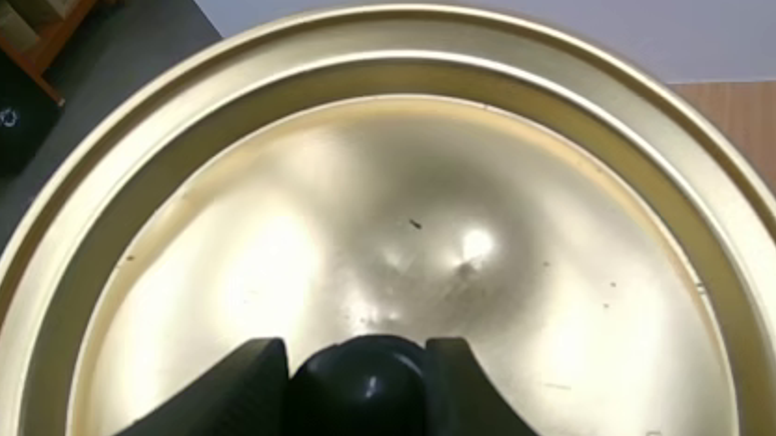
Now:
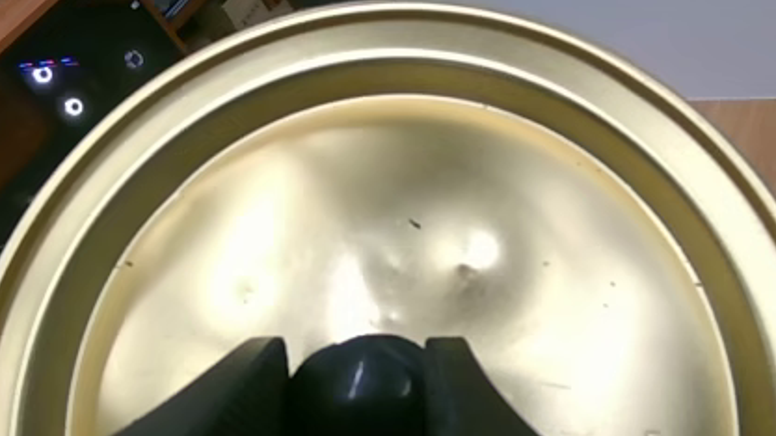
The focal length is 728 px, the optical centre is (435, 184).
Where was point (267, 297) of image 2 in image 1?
moved
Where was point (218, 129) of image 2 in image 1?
moved
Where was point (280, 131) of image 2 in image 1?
moved
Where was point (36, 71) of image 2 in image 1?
out of view
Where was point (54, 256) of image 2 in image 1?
moved
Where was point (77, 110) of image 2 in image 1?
out of view
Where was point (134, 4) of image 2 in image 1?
out of view
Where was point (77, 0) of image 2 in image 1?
out of view
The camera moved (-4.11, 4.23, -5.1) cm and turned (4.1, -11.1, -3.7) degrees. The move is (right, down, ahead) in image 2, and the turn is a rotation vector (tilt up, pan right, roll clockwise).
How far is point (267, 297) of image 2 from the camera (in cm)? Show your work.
Match in image 1: it moved, so can't triangulate
Estimated depth: about 14.7 cm
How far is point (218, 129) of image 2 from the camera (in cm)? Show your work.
Match in image 1: it moved, so can't triangulate
Estimated depth: about 15.1 cm
